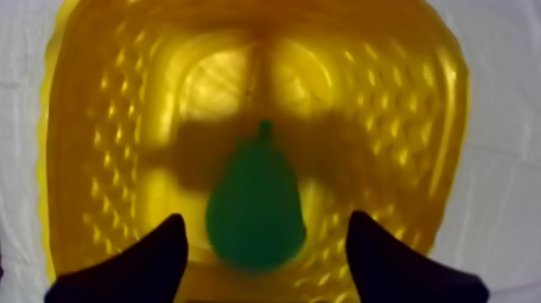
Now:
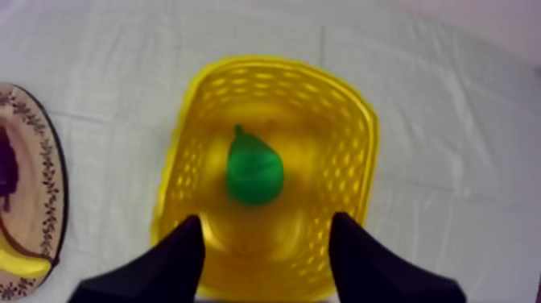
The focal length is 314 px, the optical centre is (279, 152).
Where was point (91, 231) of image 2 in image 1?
[25, 234]
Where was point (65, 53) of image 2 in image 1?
out of view
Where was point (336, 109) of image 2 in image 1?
[384, 39]
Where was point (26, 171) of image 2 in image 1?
out of view
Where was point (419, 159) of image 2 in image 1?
[486, 114]
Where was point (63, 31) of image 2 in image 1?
out of view
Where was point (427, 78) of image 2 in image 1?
out of view
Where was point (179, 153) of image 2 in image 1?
[70, 160]
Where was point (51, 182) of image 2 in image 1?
out of view
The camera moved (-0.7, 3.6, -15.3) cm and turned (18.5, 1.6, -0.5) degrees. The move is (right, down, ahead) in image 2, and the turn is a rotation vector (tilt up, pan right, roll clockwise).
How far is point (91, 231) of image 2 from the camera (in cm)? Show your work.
In image 1: (25, 234)
Lens distortion: too large to triangulate
Depth ≈ 31.6 cm
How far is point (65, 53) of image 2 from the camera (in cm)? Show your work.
In image 1: out of view, so can't triangulate
Depth ≈ 32.8 cm
